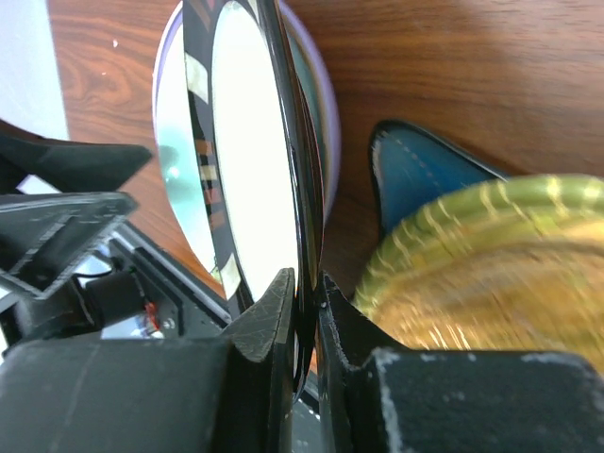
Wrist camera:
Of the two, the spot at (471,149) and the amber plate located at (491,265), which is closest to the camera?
The amber plate located at (491,265), I think.
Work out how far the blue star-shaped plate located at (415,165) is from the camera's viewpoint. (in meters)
I'd say 0.154 meters.
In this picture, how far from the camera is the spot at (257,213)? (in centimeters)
I'd say 21.1 centimeters.
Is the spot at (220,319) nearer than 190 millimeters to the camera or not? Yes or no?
No.
